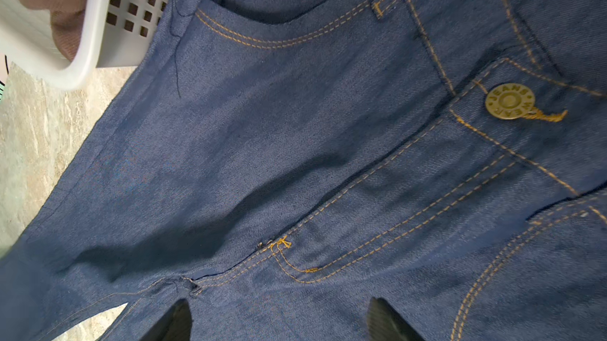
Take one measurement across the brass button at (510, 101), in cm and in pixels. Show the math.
True span ≈ 2.0 cm
Edges: (510, 83), (510, 119)
Span in the image = 119 - 83 = 36 px
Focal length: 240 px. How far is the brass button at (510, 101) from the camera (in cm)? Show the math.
Depth = focal length * true span / span in the image = 240 * 2.0 / 36 = 13.3 cm
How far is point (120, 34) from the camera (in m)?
0.17
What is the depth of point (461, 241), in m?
0.14
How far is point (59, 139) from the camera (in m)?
0.35
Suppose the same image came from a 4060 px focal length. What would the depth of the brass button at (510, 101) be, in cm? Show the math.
Depth = focal length * true span / span in the image = 4060 * 2.0 / 36 = 225.6 cm
